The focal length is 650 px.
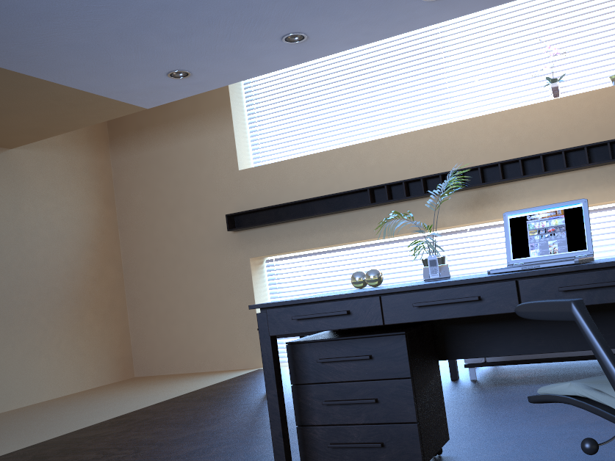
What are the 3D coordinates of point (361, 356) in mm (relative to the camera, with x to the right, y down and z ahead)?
(254, 589, 3027)

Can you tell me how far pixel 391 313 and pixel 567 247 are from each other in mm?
864

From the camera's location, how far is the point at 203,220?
8.65 m

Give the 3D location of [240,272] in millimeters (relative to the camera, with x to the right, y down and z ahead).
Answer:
(-858, 544, 8377)

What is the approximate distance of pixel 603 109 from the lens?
6499mm

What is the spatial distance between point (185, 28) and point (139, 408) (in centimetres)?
350

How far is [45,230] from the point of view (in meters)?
8.15

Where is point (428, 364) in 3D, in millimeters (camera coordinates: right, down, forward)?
(602, 666, 3209)

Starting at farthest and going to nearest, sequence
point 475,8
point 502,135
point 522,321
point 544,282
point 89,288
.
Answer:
1. point 89,288
2. point 502,135
3. point 475,8
4. point 522,321
5. point 544,282

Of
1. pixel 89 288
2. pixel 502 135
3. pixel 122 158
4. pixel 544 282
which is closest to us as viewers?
pixel 544 282

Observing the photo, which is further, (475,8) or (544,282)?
(475,8)

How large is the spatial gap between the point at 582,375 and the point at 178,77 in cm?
432

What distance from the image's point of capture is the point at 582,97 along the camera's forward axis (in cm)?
659

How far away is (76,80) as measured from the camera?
5871 millimetres

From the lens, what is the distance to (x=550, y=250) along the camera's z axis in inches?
116

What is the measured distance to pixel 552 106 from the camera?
6.71 metres

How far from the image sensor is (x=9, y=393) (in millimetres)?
7339

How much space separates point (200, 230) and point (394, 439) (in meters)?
6.05

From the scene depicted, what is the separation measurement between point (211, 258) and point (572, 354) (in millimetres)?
4934

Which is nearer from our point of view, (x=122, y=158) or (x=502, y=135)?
(x=502, y=135)

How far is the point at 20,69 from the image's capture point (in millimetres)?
5463

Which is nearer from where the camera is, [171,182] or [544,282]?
[544,282]

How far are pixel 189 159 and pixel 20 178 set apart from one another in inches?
81.7
